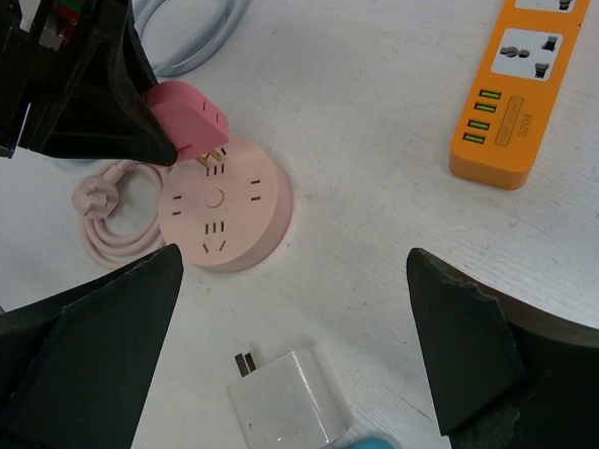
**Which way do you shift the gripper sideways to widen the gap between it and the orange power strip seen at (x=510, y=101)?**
left

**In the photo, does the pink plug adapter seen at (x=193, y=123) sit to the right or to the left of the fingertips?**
left

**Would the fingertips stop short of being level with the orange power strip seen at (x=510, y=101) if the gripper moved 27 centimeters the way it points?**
no

